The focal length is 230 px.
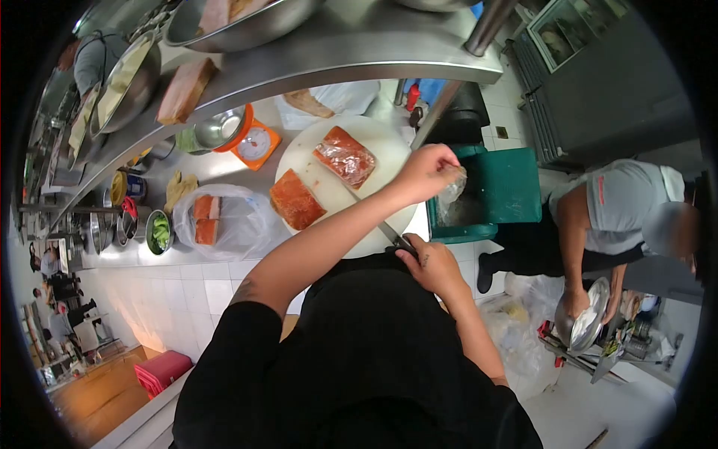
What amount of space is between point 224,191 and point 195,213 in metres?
0.17

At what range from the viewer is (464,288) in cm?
40.0

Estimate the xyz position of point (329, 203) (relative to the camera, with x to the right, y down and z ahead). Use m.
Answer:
(-0.076, -0.067, 0.570)

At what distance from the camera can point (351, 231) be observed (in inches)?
14.45

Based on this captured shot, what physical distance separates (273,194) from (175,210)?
38.5cm

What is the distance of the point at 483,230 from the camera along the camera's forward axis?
0.65m

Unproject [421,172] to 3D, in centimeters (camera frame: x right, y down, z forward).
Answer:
(9.8, -9.1, 35.1)

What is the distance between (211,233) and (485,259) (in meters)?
1.49

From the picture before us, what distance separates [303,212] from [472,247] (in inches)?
51.34

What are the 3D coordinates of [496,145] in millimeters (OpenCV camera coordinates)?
(1035, -646, 1448)

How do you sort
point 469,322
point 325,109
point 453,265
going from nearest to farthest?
point 469,322 → point 453,265 → point 325,109

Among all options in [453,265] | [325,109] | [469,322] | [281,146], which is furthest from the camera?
[281,146]

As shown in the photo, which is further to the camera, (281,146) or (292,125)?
(281,146)

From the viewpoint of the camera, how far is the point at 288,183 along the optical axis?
0.50 m

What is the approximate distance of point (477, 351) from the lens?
1.147 feet

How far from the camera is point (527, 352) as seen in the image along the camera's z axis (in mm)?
1014

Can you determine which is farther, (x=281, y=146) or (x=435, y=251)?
(x=281, y=146)

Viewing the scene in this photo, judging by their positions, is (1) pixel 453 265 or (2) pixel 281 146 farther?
(2) pixel 281 146

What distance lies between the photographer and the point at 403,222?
1.751 feet

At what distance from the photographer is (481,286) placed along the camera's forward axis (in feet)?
4.68

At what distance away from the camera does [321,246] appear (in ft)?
1.16

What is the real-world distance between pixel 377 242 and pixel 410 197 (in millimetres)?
220

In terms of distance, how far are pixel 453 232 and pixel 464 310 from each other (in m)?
0.40
